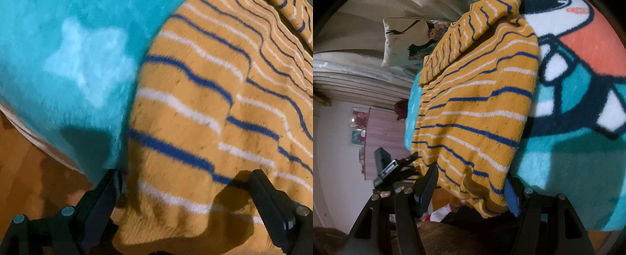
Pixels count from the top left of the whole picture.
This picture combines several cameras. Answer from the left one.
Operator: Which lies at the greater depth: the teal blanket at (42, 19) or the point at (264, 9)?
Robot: Looks like the point at (264, 9).
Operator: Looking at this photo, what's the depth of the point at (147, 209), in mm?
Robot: Looks like 87 mm.
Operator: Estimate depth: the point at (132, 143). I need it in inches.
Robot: I'd say 3.7 in.
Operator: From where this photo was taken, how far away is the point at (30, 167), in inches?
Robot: Close to 28.2 in.
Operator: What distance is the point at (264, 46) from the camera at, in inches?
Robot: Looks like 5.8 in.
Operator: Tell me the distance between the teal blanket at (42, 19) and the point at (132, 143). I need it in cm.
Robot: My estimate is 9.8 cm.
